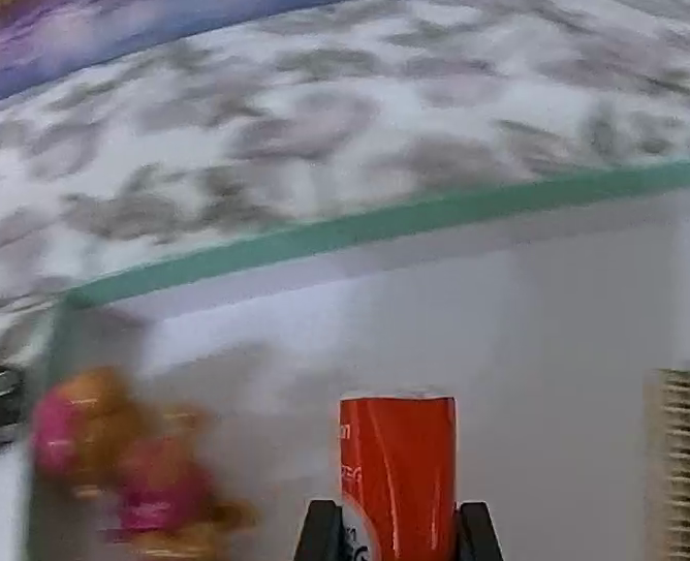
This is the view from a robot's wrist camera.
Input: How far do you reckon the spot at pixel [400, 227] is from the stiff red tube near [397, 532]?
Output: About 135mm.
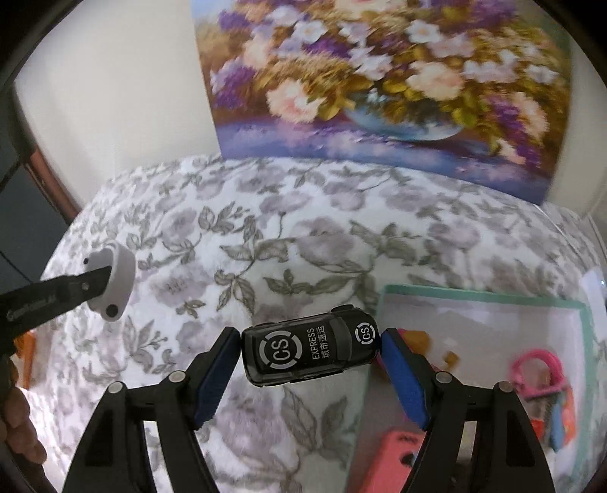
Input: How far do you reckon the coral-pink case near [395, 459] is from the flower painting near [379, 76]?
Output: About 397mm.
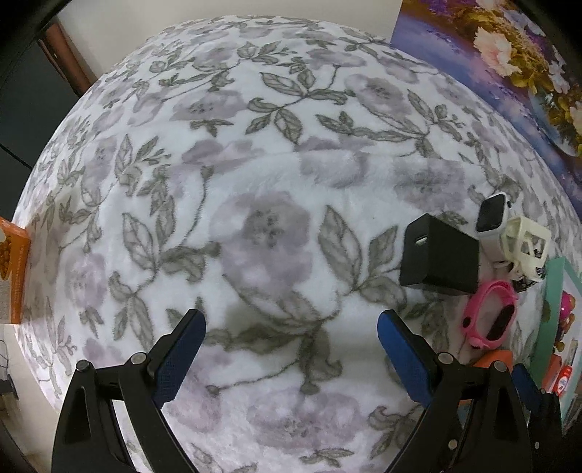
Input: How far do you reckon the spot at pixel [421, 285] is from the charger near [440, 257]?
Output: About 20mm.
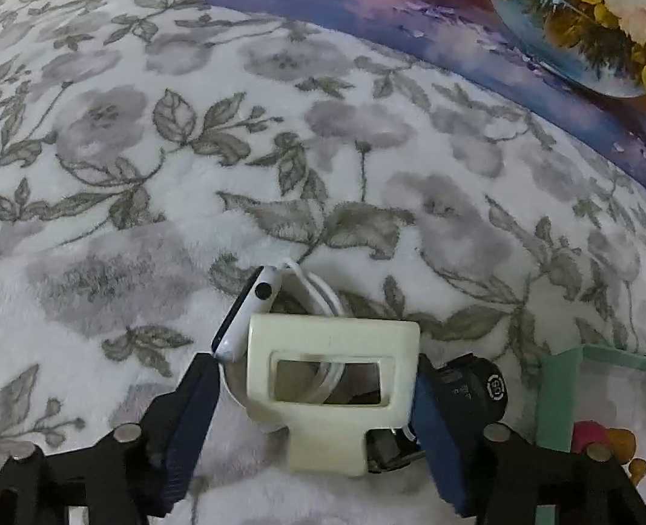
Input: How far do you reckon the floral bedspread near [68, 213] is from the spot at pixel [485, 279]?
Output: About 216mm.
